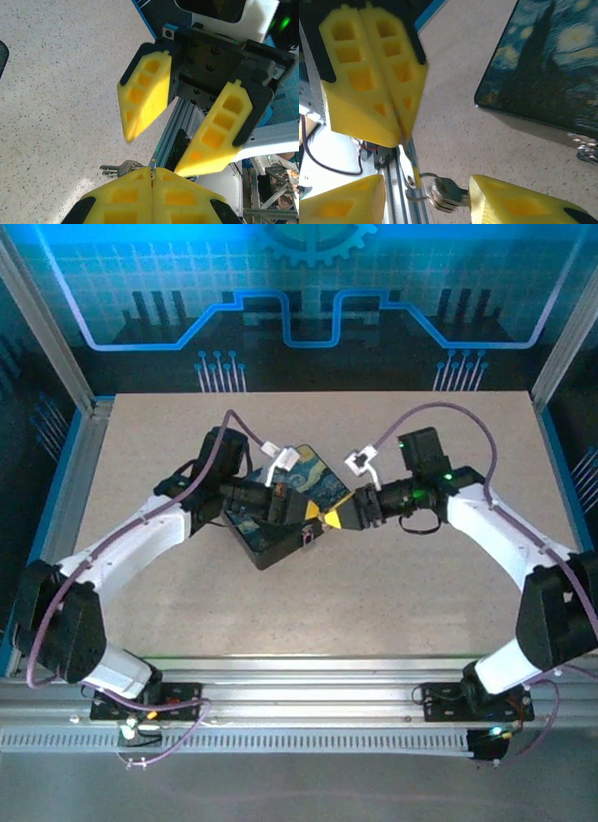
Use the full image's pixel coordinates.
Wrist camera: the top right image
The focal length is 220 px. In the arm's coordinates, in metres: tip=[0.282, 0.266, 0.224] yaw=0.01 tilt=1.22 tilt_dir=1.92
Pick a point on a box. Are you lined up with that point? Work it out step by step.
Box: at (547, 61)
Going straight down, the gripper lands at: (439, 189)
Offset right in the picture ≈ 0.049 m
Offset up in the picture ≈ 0.134 m
Picture right, in the arm's axes = (cos(yaw), sin(yaw)) = (cos(0.01), sin(0.01)) = (1.000, 0.010)
Picture up, in the arm's axes = (-sin(yaw), cos(yaw)) = (-0.010, 1.000)
Move = offset right × picture right + offset up × picture up = 0.049 × (1.000, 0.010) + 0.134 × (-0.010, 1.000) = (0.048, 0.134) m
Target = tip + move = (0.282, 0.266) + (0.048, 0.134) = (0.330, 0.400) m
Distance to move = √(0.048² + 0.134²) = 0.142 m
Lined up (within 0.02 m)? 0.142 ≥ 0.02, so no
